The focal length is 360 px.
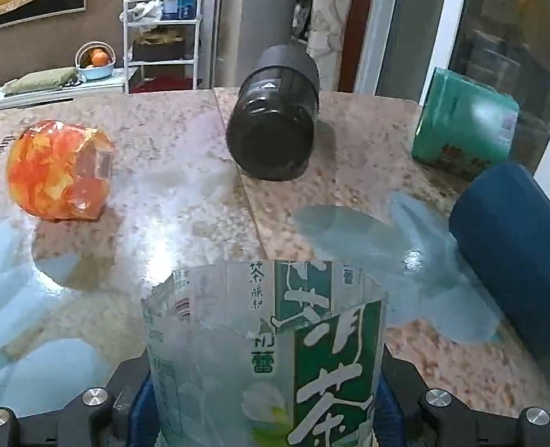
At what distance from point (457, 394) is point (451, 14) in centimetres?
104.1

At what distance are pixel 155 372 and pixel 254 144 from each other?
0.646 feet

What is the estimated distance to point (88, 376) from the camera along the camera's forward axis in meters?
0.13

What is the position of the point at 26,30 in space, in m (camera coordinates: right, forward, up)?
(-1.315, 1.341, 1.048)

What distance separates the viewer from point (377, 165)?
1.053ft

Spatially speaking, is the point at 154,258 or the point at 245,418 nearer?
the point at 245,418

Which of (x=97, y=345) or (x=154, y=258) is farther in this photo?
(x=154, y=258)

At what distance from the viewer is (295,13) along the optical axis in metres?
1.47

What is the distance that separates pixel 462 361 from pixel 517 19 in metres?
2.02

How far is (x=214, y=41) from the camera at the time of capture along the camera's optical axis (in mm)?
1419

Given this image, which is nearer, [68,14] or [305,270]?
[305,270]

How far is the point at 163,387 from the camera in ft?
0.23

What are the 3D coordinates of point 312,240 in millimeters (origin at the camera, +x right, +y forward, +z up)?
(24, 225, -11)

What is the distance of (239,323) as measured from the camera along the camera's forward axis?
0.11 m

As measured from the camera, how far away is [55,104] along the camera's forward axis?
0.38 meters

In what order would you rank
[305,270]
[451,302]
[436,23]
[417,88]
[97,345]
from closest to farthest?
[305,270]
[97,345]
[451,302]
[436,23]
[417,88]

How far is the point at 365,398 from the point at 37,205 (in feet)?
0.67

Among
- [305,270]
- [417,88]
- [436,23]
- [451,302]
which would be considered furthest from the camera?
[417,88]

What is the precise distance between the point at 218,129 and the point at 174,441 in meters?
0.31

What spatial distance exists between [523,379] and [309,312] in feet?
0.49

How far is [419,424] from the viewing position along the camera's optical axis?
0.07 meters

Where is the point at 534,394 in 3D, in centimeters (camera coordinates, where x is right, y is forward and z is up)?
(14.7, 14.3, -9.4)

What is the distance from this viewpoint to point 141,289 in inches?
7.01
